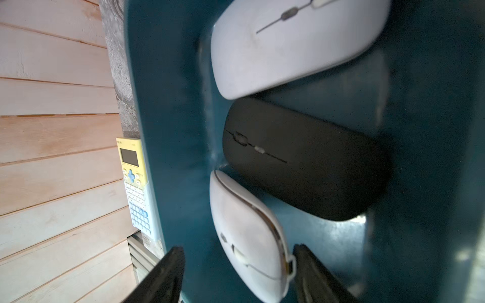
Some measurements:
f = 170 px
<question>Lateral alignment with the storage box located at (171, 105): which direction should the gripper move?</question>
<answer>left</answer>
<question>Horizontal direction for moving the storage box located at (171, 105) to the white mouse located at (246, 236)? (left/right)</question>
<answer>right</answer>
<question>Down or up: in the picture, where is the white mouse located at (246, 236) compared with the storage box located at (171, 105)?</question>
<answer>down</answer>
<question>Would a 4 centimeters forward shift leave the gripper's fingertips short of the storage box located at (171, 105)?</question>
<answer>yes</answer>
